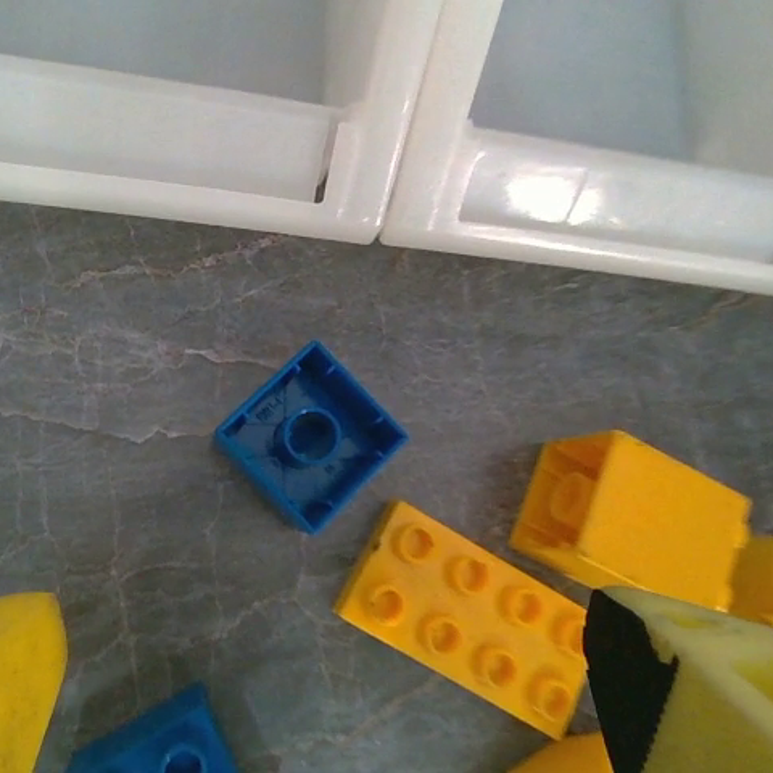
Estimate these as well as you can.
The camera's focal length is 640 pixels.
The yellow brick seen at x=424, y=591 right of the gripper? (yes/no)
Yes.
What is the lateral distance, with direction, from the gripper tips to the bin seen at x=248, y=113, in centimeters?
Left by 1.5 centimeters.
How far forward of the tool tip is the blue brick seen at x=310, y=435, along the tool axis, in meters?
0.062 meters.
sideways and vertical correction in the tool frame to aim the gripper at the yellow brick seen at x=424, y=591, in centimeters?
Right by 2.6 centimeters; down by 4.0 centimeters.
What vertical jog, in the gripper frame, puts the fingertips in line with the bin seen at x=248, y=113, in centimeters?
Up by 6.6 centimeters.
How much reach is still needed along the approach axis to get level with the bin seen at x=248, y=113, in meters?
0.071 meters.
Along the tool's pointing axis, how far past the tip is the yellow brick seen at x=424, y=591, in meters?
0.048 meters.
